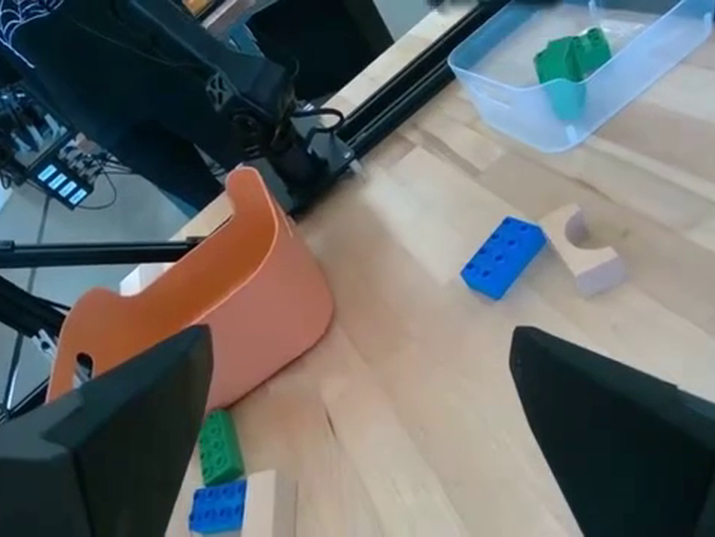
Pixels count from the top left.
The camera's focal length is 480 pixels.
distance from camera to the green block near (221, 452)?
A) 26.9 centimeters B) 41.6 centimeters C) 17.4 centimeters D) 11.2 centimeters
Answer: B) 41.6 centimeters
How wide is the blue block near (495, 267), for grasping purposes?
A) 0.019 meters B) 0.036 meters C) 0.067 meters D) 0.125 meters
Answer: B) 0.036 meters
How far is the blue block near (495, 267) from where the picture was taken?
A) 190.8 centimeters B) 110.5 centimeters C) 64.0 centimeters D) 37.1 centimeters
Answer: D) 37.1 centimeters
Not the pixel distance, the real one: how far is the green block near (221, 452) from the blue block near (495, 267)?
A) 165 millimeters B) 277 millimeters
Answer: B) 277 millimeters
